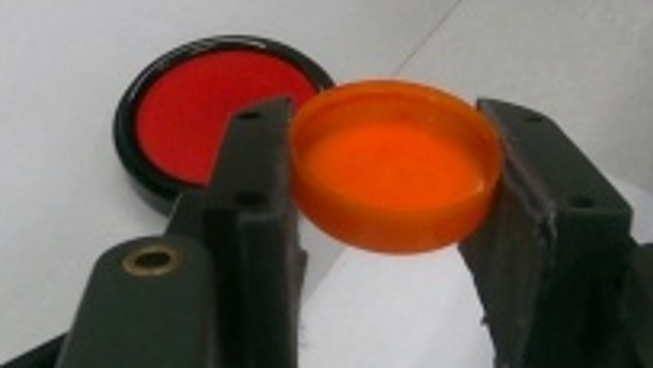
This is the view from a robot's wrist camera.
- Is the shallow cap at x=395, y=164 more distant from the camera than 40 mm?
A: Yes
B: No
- A
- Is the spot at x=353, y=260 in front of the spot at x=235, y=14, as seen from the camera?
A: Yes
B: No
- A
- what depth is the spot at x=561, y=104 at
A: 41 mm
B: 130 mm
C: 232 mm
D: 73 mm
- C
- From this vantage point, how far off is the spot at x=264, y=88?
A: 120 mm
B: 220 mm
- B
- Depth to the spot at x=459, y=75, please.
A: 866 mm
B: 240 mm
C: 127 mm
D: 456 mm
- B
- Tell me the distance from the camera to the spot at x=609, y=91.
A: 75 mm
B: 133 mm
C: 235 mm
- C
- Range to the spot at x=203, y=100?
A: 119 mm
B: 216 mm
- B
